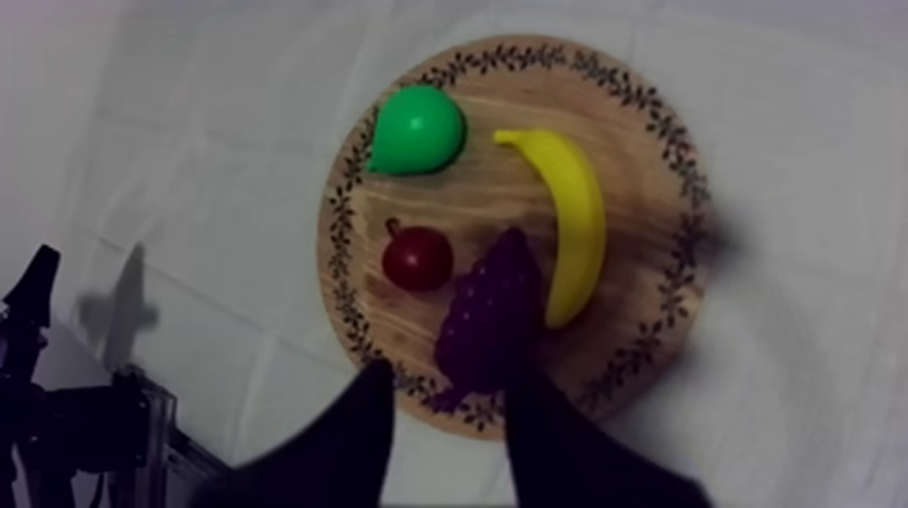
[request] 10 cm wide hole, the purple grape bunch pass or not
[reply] yes
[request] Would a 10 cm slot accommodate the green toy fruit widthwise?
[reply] yes
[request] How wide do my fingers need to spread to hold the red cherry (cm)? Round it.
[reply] Roughly 5 cm.
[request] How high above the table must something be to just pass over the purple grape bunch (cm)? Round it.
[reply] It reaches 5 cm.
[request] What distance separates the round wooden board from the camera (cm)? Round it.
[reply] It's roughly 34 cm from the lens.
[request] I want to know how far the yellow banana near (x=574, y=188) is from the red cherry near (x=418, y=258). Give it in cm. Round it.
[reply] Estimated: 12 cm.
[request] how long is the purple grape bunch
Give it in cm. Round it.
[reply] Roughly 11 cm.
